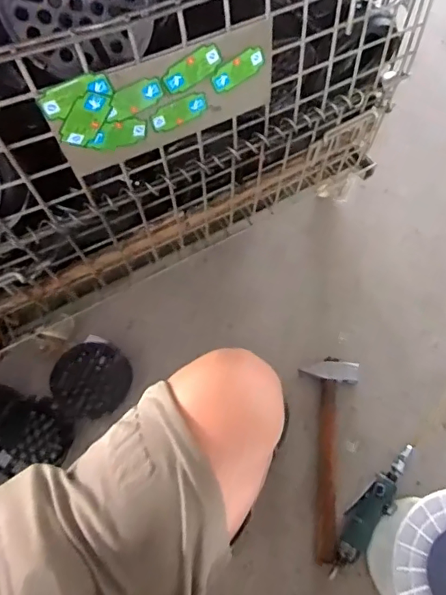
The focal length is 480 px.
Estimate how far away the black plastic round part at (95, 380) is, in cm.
88.1
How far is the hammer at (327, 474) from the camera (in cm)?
87.2
